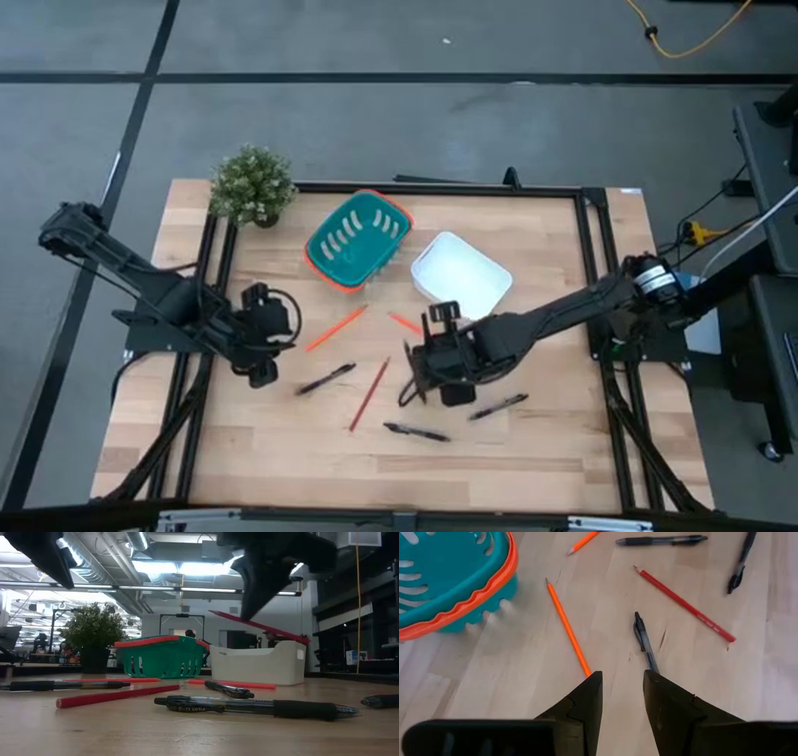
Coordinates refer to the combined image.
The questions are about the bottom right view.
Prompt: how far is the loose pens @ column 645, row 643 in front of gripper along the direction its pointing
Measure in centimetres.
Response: 15.5 cm

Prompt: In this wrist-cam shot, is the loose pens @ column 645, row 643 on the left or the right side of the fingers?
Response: right

